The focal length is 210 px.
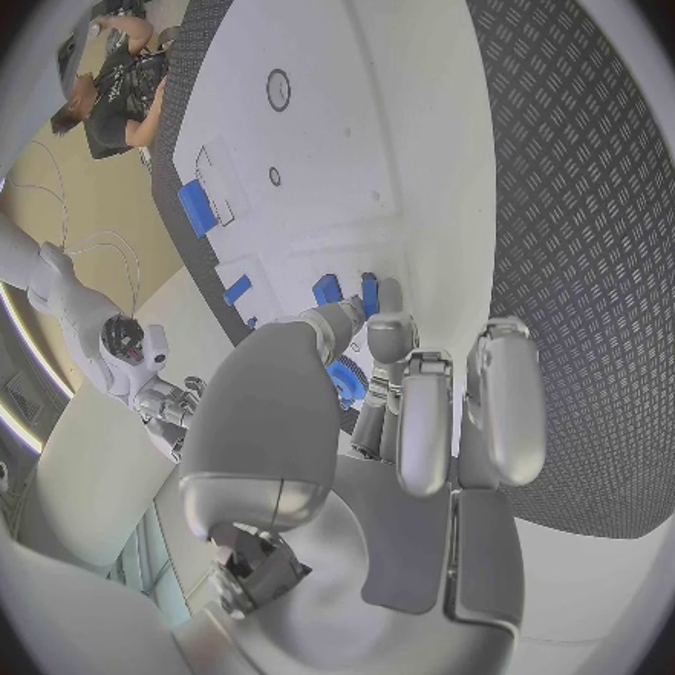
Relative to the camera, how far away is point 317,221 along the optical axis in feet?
0.44

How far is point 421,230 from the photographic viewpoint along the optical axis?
100 millimetres

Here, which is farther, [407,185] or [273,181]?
[273,181]

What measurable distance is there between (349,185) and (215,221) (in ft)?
0.69

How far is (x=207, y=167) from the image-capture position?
0.16 meters

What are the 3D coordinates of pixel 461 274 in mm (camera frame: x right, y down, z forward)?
(67, -27, 100)

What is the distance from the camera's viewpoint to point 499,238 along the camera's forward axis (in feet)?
0.27

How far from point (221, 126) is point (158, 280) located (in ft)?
4.48

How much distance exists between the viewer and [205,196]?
20.7 cm

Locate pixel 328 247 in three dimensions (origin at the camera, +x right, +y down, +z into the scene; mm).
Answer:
(-7, -52, 144)

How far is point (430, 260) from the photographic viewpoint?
10.7 cm

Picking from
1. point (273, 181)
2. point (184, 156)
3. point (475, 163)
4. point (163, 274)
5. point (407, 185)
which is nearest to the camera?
point (475, 163)

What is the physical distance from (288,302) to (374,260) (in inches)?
4.90

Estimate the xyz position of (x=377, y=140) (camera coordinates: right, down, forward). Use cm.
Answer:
(1.9, -7.7, 8.3)

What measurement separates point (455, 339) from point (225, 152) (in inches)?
8.89

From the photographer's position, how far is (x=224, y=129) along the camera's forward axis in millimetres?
132

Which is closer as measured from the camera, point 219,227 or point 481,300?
point 481,300

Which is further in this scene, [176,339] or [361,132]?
[176,339]

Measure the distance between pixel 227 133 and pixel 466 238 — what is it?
0.19 metres

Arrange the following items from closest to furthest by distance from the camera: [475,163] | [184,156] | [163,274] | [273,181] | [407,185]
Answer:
[475,163], [407,185], [273,181], [184,156], [163,274]

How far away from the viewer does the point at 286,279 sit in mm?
202

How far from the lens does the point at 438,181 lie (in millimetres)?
81

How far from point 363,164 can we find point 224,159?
5.67 inches
